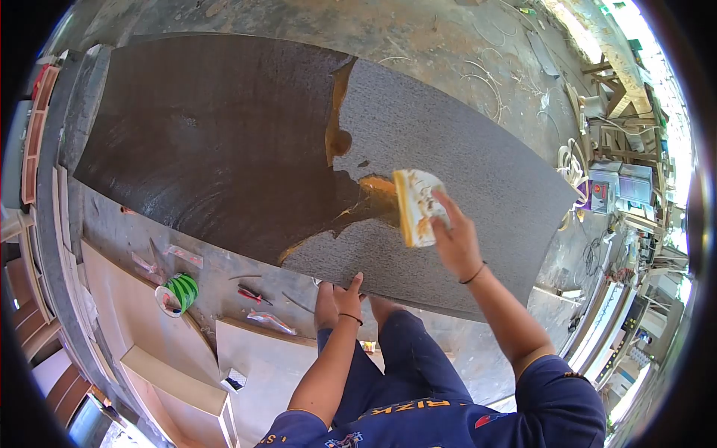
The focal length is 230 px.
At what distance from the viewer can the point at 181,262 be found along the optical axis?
0.986 m

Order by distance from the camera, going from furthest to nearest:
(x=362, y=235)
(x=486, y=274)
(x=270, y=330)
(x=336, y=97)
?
(x=270, y=330)
(x=362, y=235)
(x=336, y=97)
(x=486, y=274)

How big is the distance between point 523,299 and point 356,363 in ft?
2.099

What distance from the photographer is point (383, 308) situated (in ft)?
2.469

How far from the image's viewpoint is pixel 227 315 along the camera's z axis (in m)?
1.071

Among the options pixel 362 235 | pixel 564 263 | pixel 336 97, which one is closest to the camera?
pixel 336 97

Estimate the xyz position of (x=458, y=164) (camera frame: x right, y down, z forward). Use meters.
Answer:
(0.260, -0.138, 0.512)

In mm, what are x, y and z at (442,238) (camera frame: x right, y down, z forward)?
(144, 28, 347)

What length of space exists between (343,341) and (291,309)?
769 mm

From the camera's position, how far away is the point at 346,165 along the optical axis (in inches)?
19.82

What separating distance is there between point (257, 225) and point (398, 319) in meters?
0.467

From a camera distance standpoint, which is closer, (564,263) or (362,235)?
(362,235)

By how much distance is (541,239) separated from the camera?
0.607 metres

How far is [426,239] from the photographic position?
0.411 metres

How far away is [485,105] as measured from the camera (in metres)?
1.000

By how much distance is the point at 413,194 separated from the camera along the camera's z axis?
40.5 cm

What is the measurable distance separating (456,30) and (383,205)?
123.2 centimetres

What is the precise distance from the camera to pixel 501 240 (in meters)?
0.593

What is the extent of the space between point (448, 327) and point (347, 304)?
1069 mm

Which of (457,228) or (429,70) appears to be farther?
(429,70)

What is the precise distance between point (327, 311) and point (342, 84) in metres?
0.668

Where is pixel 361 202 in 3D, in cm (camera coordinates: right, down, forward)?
(2.1, -4.3, 52.6)

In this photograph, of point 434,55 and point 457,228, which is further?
point 434,55
